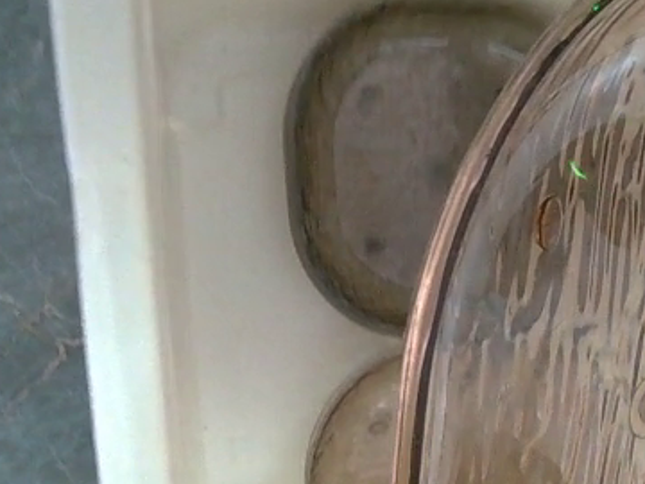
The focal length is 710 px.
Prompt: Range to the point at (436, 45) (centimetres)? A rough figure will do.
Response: It's roughly 32 centimetres from the lens.

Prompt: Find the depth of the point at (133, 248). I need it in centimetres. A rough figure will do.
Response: Somewhere near 13 centimetres.

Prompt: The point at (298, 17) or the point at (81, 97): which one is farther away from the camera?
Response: Looks like the point at (298, 17).

